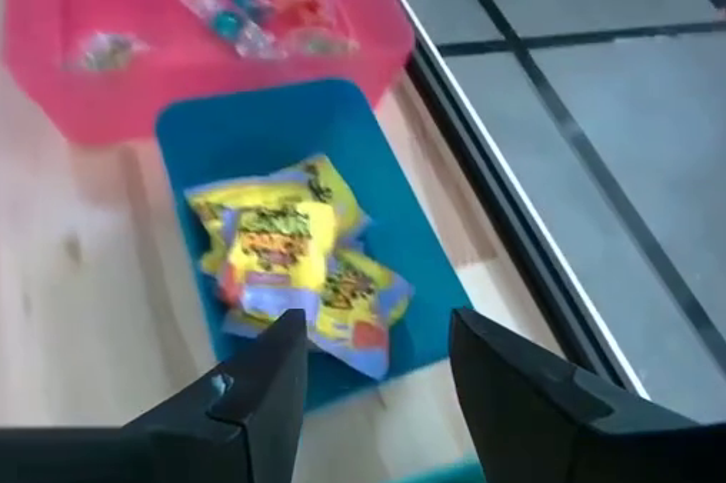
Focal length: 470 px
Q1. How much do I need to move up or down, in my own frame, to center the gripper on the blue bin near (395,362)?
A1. Down by 102 millimetres

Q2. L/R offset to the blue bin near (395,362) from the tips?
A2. Right by 18 millimetres

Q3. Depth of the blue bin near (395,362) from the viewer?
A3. 278 millimetres

